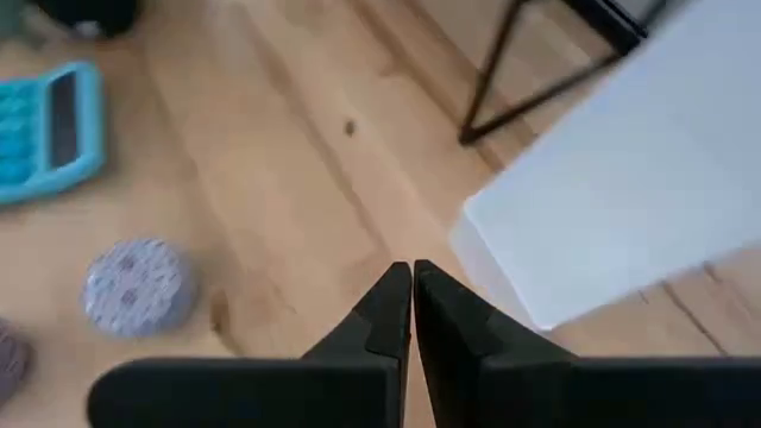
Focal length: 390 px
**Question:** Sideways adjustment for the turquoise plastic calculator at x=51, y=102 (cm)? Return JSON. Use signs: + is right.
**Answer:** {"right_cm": -27.2}

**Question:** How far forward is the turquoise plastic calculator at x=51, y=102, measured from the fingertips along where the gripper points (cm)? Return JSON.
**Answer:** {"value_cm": 21.7}

